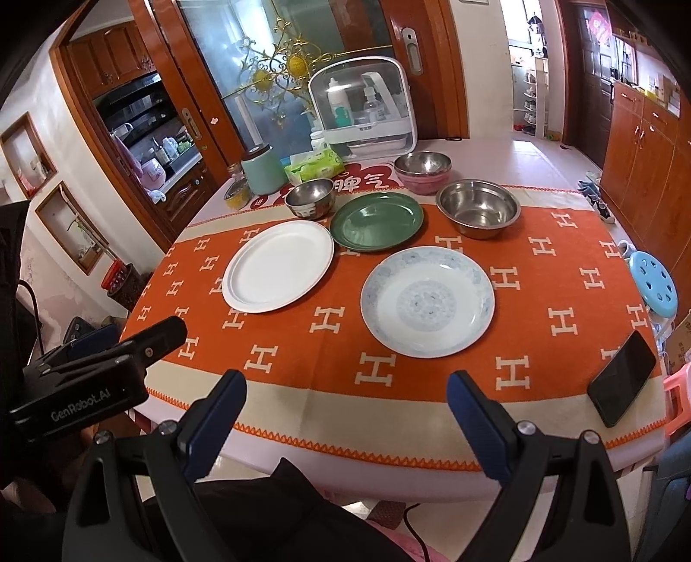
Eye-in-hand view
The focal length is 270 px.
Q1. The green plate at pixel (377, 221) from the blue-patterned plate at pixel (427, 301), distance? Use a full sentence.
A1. The vector from the green plate at pixel (377, 221) to the blue-patterned plate at pixel (427, 301) has a length of 20.4 cm.

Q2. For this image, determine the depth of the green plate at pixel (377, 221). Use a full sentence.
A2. Relative to the camera, the green plate at pixel (377, 221) sits at a depth of 48.1 cm.

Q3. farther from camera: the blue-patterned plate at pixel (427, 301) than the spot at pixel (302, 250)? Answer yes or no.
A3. no

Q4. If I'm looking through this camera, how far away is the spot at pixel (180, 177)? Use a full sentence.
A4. In this image, the depth of the spot at pixel (180, 177) is roughly 138.7 cm.

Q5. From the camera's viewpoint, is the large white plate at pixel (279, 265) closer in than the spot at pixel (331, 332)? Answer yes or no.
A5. no

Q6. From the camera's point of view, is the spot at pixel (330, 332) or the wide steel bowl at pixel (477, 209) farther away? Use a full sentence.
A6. Checking the wide steel bowl at pixel (477, 209) against the spot at pixel (330, 332), the farther from the camera turns out to be the wide steel bowl at pixel (477, 209).

